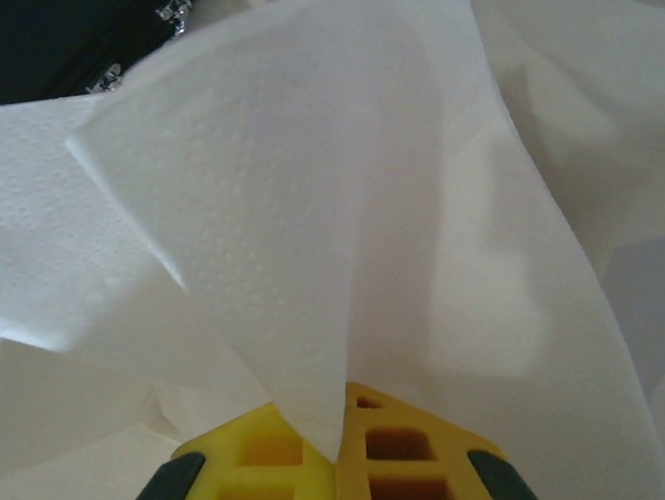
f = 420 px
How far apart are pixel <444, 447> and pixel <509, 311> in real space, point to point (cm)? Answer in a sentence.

Pixel <444, 447> and pixel <509, 311> sit about 5.0 cm from each other.

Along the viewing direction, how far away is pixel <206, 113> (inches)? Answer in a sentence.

The z-distance from the camera to pixel <206, 113> is 2.6 in.

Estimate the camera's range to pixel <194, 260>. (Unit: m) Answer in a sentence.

Measured from the camera, pixel <194, 260> is 0.066 m away.

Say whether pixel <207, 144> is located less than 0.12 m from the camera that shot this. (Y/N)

Y.

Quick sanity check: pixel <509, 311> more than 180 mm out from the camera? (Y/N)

N.

